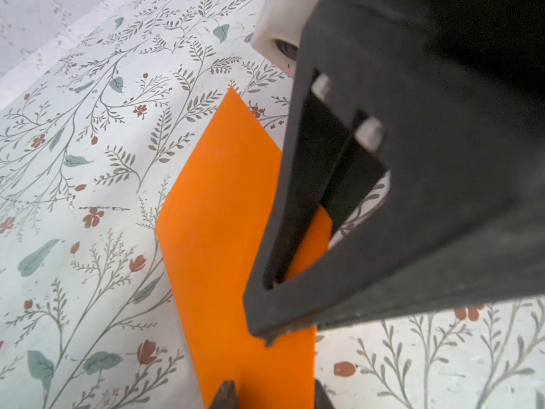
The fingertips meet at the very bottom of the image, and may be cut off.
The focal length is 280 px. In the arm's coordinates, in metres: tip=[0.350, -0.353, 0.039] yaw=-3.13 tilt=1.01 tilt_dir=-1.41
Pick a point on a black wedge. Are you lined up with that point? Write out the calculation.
Black wedge: at (265, 335)
Spot straight below the gripper: (270, 397)
Offset right in the image ≈ 0.003 m
Offset up in the image ≈ 0.015 m
Image right, in the arm's axes = (cos(yaw), sin(yaw)) = (cos(-3.13), sin(-3.13)) = (-1.000, -0.012)
Image up, in the arm's axes = (-sin(yaw), cos(yaw)) = (0.012, -1.000)
Move = offset right × image right + offset up × image up = 0.003 × (-1.000, -0.012) + 0.015 × (0.012, -1.000) = (-0.003, -0.015) m
Goal = tip + move = (0.350, -0.353) + (-0.003, -0.015) = (0.347, -0.368) m
Length of the move = √((-0.003)² + (-0.015)²) = 0.015 m
Lined up (within 0.02 m)? 0.015 < 0.02, so yes
